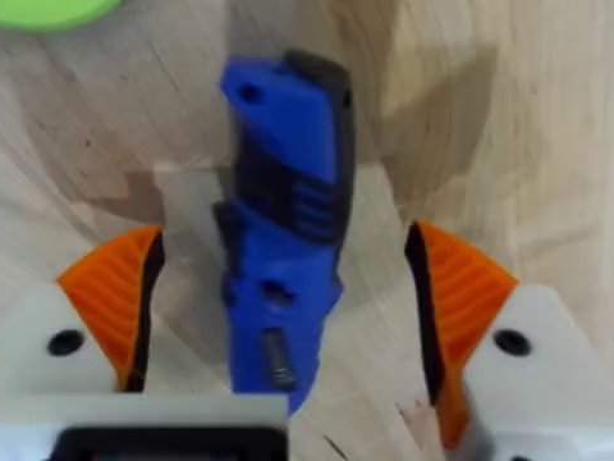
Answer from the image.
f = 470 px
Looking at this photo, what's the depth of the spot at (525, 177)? Roughly 22.2 centimetres from the viewpoint.
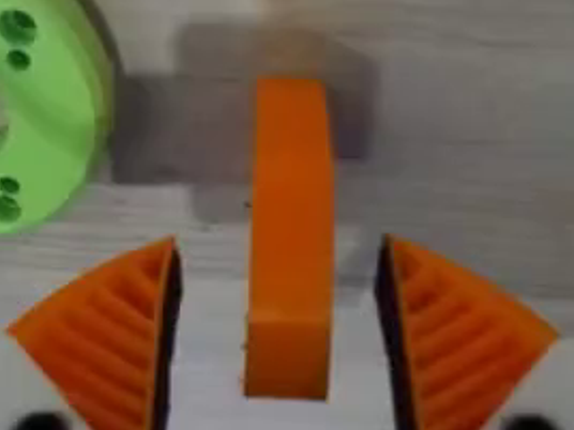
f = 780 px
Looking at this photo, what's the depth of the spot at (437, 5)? Roughly 21.7 centimetres from the viewpoint.
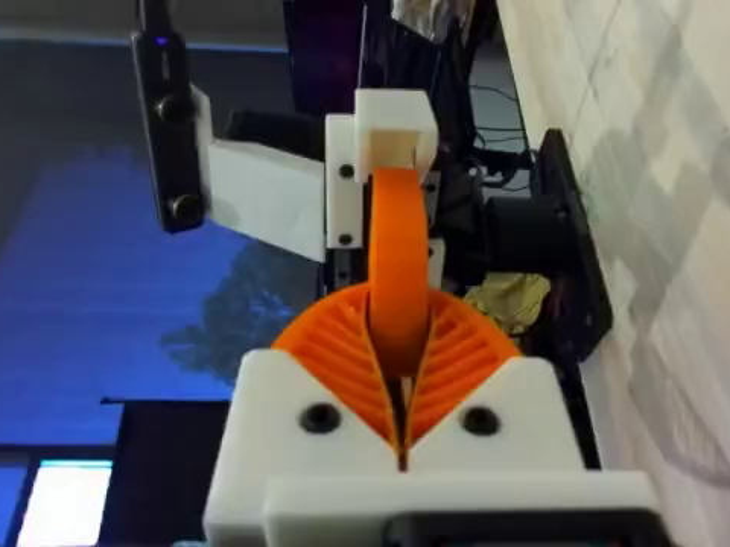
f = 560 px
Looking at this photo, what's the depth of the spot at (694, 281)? Roughly 28.7 centimetres from the viewpoint.
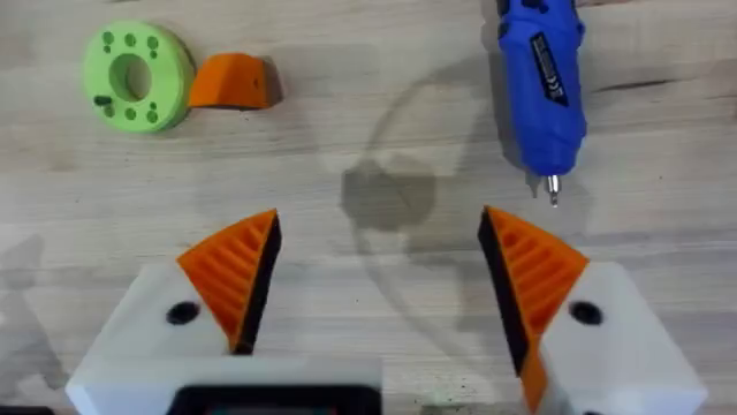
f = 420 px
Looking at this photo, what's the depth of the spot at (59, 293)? Roughly 41.1 centimetres from the viewpoint.
